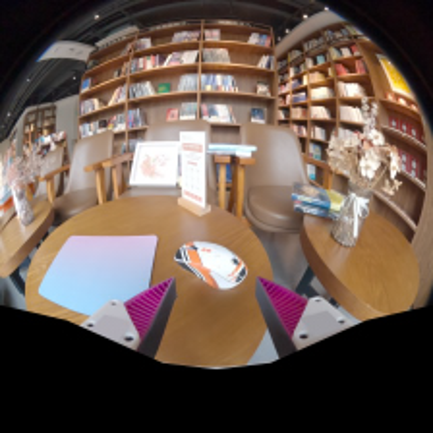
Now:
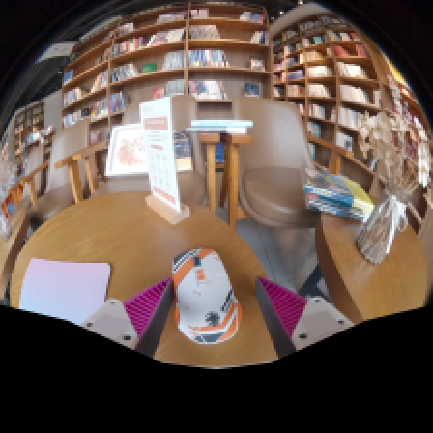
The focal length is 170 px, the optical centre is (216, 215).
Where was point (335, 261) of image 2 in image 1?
[311, 241]
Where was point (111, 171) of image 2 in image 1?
[134, 180]
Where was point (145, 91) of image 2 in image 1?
[161, 110]
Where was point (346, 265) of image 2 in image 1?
[321, 244]
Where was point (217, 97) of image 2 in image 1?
[226, 121]
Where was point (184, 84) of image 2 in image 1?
[197, 106]
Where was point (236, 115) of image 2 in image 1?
[243, 140]
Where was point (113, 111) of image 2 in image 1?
[130, 126]
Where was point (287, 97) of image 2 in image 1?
[290, 120]
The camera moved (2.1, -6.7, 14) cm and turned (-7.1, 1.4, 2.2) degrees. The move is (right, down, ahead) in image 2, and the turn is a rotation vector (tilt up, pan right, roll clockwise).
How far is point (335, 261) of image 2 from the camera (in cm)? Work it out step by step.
Match in image 1: (311, 241)
Lens distortion: too large to triangulate
Depth ≈ 21.7 cm
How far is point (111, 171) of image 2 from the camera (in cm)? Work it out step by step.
Match in image 1: (134, 180)
Lens distortion: too large to triangulate
Depth ≈ 70.9 cm
